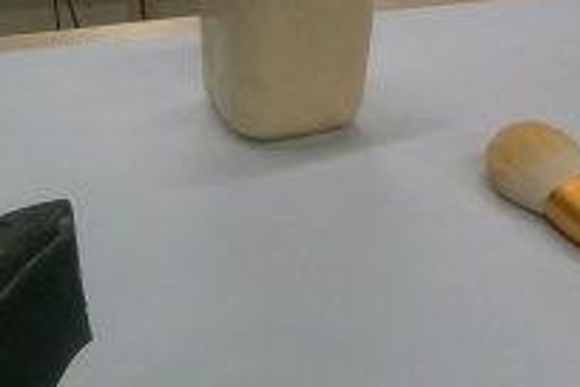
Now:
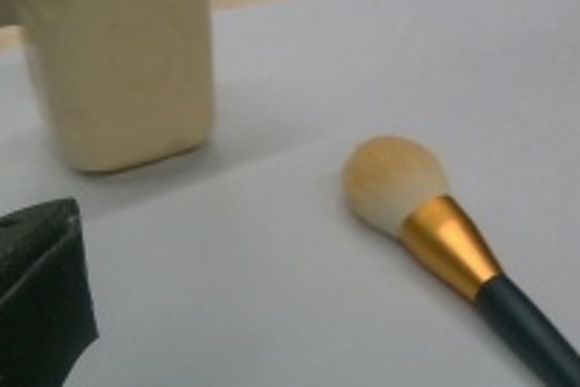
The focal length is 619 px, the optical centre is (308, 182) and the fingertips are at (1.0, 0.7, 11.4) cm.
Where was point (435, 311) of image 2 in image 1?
out of view
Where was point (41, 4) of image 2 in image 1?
out of view
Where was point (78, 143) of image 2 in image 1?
[250, 110]
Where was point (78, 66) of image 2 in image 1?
[264, 39]
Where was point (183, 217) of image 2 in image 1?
[338, 182]
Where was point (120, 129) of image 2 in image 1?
[287, 100]
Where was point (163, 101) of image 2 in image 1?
[326, 79]
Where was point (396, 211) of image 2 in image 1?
[542, 186]
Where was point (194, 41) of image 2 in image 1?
[360, 27]
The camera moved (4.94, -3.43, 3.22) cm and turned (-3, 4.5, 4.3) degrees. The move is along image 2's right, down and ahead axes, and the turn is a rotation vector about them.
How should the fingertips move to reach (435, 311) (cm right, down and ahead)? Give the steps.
Match in image 1: out of view, so can't triangulate
Estimated depth ≈ 25.0 cm
Right of the camera = (x - centre x) · depth / focal length = (435 - 308) · 25.0 / 619 = 5.1 cm
Down from the camera = (y - centre y) · depth / focal length = (311 - 182) · 25.0 / 619 = 5.2 cm
Offset = (right, down, depth) - fingertips = (5.1, 5.2, 25.0) - (1.0, 0.7, 11.4) = (4.1, 4.5, 13.6) cm
If I closed now, would that point be between the fingertips? no
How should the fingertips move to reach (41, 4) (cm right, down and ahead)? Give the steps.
Match in image 1: out of view, so can't triangulate
Estimated depth ≈ 25.6 cm
Right of the camera = (x - centre x) · depth / focal length = (41 - 308) · 25.6 / 619 = -11.0 cm
Down from the camera = (y - centre y) · depth / focal length = (4 - 182) · 25.6 / 619 = -7.4 cm
Offset = (right, down, depth) - fingertips = (-11.0, -7.4, 25.6) - (1.0, 0.7, 11.4) = (-12.0, -8.1, 14.2) cm
If I closed now, would that point be between the fingertips? no
